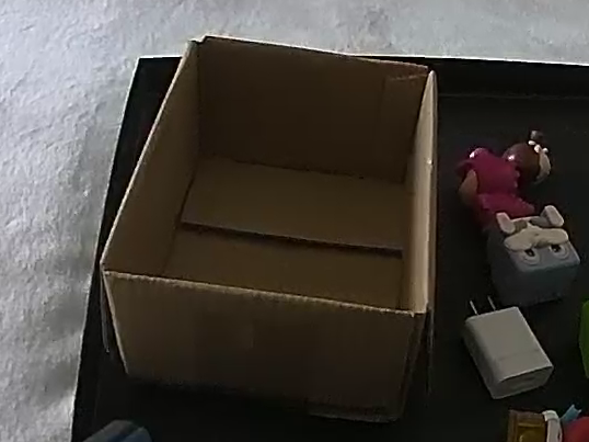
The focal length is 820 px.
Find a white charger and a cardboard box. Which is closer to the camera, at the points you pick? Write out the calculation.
White charger: at (507, 355), depth ~ 42.1 cm
Cardboard box: at (277, 229), depth ~ 47.6 cm
Comparison: 42.1 < 47.6
Closer to the camera: white charger
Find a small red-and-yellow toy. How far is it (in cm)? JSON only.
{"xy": [576, 438], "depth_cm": 38.3}
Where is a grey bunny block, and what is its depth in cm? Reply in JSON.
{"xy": [534, 257], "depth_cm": 45.1}
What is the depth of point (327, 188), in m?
0.50
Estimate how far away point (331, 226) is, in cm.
48.3
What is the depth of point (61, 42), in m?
0.64
